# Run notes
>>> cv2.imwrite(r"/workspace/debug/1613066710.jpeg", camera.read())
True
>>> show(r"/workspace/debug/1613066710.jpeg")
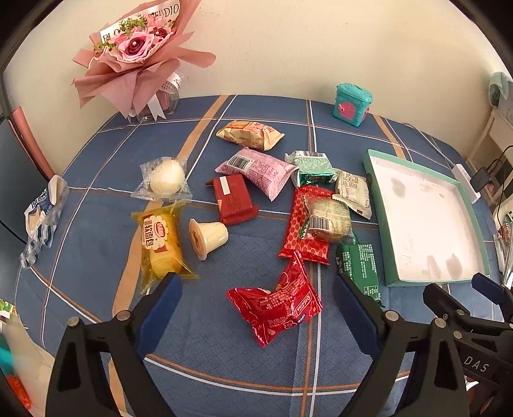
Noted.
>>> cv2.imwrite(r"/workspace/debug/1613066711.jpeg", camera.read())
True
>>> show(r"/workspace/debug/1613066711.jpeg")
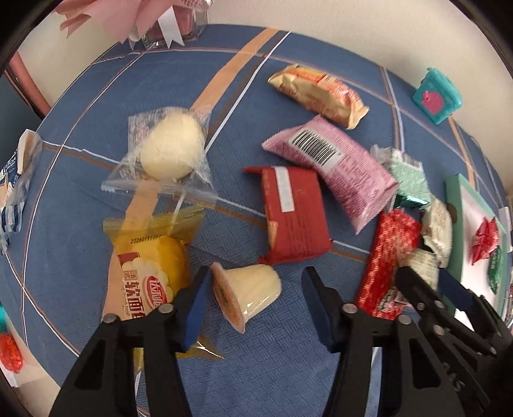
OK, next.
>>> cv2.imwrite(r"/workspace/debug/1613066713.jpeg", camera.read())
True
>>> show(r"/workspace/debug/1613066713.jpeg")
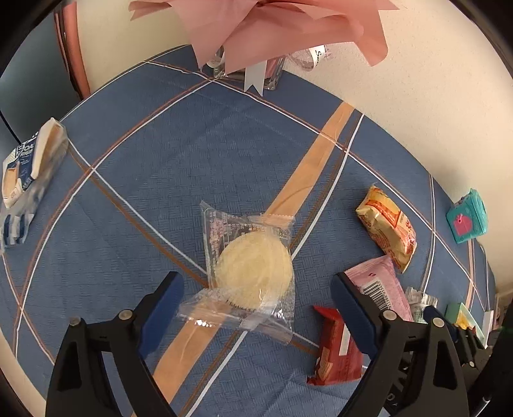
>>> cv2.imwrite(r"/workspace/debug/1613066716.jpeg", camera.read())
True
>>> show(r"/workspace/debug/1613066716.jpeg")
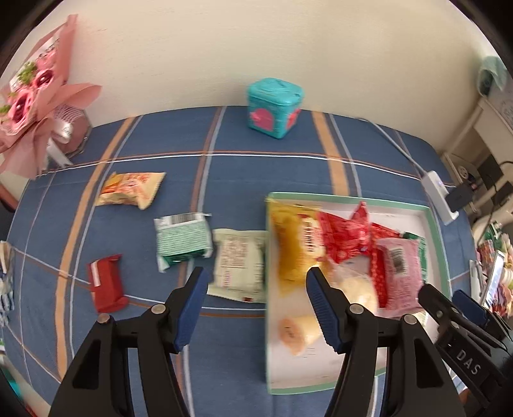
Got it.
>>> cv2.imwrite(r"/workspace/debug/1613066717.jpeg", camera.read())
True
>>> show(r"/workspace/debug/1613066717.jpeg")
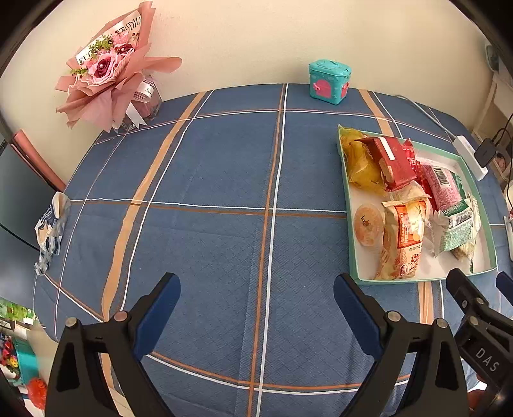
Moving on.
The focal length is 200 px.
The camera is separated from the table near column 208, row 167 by 30.1 cm.
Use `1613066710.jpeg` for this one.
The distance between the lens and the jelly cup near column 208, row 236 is 20.6 cm.
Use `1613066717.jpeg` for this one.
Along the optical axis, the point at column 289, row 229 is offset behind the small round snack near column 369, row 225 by 3.9 cm.
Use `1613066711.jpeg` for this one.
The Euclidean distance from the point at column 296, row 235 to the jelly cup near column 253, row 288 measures 4.4 cm.
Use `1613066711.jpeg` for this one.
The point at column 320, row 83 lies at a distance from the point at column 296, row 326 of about 21.2 cm.
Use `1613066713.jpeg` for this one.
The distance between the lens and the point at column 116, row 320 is 6.0 cm.
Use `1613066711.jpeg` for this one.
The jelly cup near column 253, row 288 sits 10.9 cm from the camera.
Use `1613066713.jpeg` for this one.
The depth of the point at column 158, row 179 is 17.5 cm.
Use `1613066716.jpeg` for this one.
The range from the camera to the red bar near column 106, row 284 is 18.0 cm.
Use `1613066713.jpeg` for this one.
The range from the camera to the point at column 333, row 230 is 18.8 cm.
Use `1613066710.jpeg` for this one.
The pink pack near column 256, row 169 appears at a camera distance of 24.8 cm.
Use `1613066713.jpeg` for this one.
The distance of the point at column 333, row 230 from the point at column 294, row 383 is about 15.4 cm.
